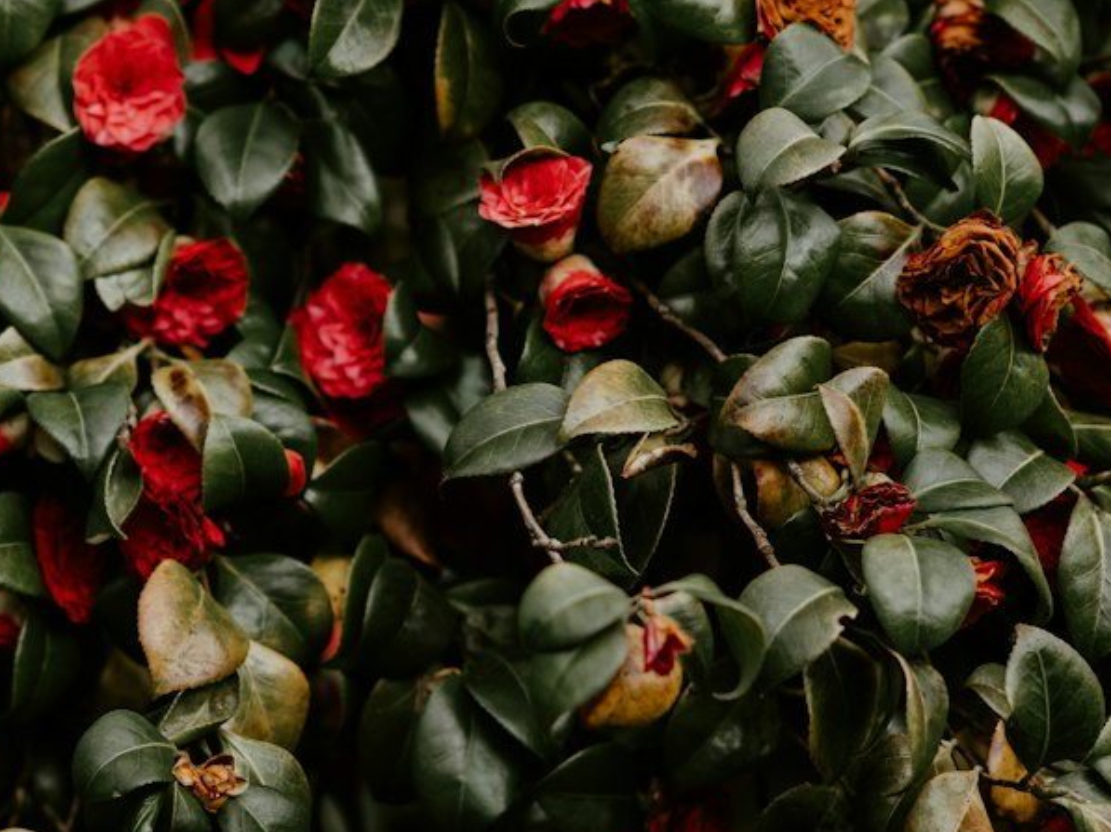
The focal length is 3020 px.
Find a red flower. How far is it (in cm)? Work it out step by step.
Position in the image: (168, 497)
Edge pixels: (162, 412), (170, 557)
Size in pixels = √((170 - 162)² + (557 - 412)²) = 145 px
Physical size ≈ 5.6 cm
Distance = focal length × physical size / size in pixels = 3020 × 5.6 / 145 = 116.6 cm
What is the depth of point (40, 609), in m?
1.207
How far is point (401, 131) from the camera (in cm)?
124.4
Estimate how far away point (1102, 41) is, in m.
1.259
